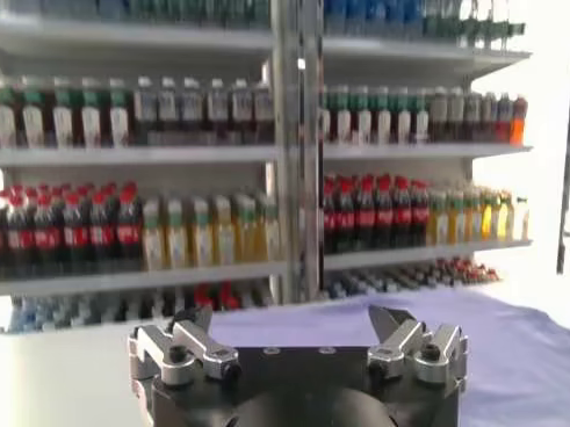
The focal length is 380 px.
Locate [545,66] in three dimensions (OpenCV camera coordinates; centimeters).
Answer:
(111.4, -62.9, 169.1)

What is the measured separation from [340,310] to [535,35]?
1741mm

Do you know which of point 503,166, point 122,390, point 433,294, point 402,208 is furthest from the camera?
point 503,166

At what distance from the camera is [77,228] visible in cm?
67.3

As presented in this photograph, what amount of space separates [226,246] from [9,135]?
445 mm

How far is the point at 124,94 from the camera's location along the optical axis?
2.343ft

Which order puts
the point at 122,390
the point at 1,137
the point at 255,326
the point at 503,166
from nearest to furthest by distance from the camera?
the point at 122,390 → the point at 255,326 → the point at 1,137 → the point at 503,166

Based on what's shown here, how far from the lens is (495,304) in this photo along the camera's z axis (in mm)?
513

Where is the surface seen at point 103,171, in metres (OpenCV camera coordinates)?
(-0.428, -0.100, 0.884)

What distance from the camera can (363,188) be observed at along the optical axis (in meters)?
0.855

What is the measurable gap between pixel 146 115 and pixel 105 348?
18.23 inches

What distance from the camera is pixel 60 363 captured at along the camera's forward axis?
0.365m

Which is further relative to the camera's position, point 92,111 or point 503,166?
point 503,166

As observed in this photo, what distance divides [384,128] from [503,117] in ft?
1.177

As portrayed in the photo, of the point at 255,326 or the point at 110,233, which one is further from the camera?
the point at 110,233

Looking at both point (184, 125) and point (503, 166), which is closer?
point (184, 125)

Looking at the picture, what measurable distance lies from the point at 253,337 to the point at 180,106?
49.3cm

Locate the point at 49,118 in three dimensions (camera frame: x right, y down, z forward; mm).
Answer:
(-439, -176, 692)

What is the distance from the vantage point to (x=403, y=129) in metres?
0.880

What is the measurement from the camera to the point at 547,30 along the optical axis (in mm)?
1651

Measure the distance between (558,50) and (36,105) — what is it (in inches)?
76.93

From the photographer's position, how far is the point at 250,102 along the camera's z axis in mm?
766

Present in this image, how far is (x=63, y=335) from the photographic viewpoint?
1.343ft
